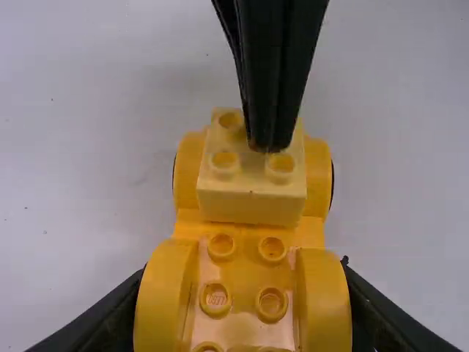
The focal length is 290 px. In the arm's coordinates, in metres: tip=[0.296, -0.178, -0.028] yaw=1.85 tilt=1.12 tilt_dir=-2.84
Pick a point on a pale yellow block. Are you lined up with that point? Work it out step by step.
Pale yellow block: at (250, 204)
Where the gripper would land if it went straight down: (242, 282)
Offset right in the picture ~ 0.005 m
Offset up in the picture ~ 0.016 m
Picture right, in the arm's axes = (cos(yaw), sin(yaw)) = (cos(1.85), sin(1.85)) = (-0.276, 0.961)
Picture up, in the arm's axes = (-sin(yaw), cos(yaw)) = (-0.961, -0.276)
Move = offset right * picture right + offset up * picture up = 0.005 * (-0.276, 0.961) + 0.016 * (-0.961, -0.276) = (-0.017, 0.000) m
Goal = tip + move = (0.296, -0.178) + (-0.017, 0.000) = (0.279, -0.178) m
Length of the move = sqrt((-0.017)**2 + 0.000**2) = 0.017 m
Lined up (within 0.02 m)? 0.017 < 0.02, so yes
